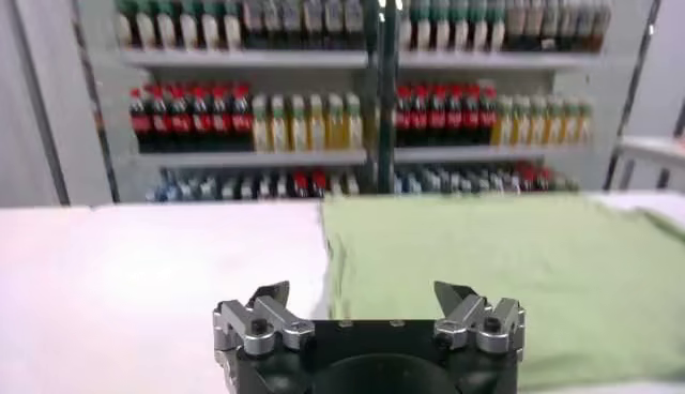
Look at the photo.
From this vantage point, how far off is the spot at pixel [134, 175] (m)?
1.34

Between the spot at pixel [41, 42] and the spot at pixel [316, 271], which is at greater depth?
spot at pixel [41, 42]

Tell me which of the spot at pixel [411, 275] and the spot at pixel [602, 108] is more distant from the lens.
spot at pixel [602, 108]

From where this photo was taken, how far away is the spot at pixel [420, 288] (m)?
0.36

